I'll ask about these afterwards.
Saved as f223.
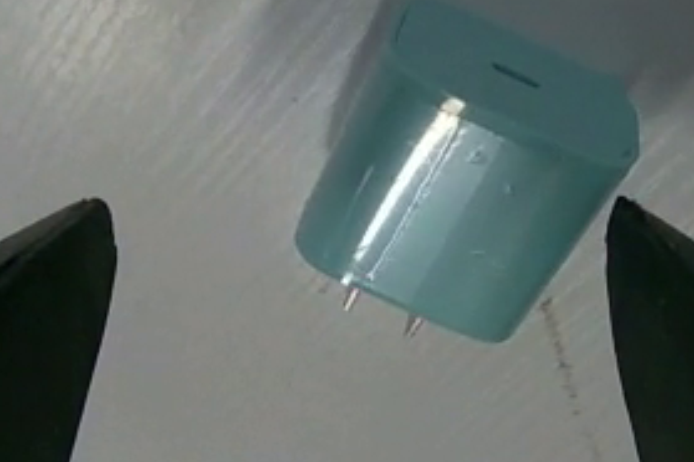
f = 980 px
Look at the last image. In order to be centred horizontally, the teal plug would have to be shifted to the left.
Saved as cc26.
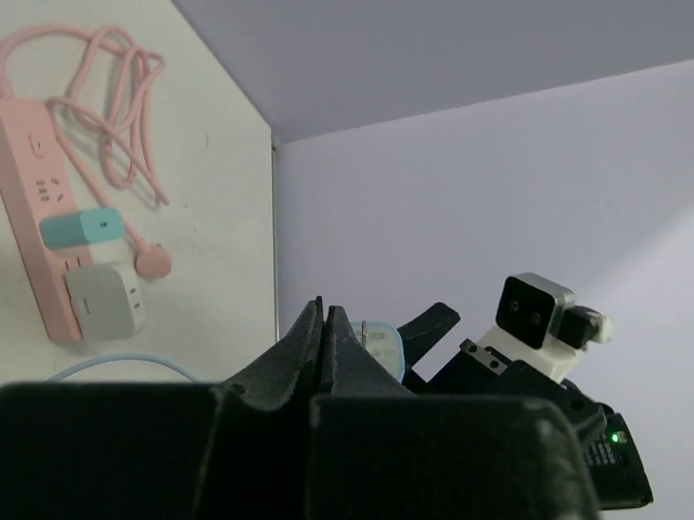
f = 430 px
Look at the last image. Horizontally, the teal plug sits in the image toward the left.
